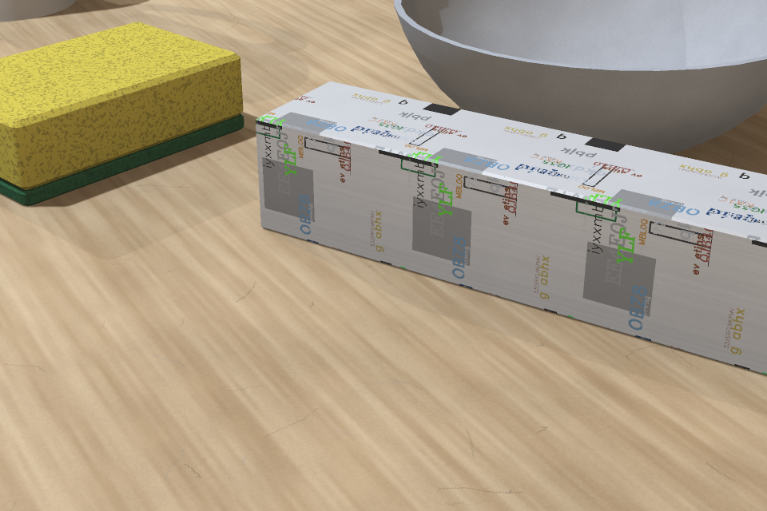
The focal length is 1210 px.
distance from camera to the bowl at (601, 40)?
Depth: 56.4 centimetres.
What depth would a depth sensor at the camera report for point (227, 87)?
Its depth is about 50.1 centimetres.
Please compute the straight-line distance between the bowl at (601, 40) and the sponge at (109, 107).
~23.5 centimetres
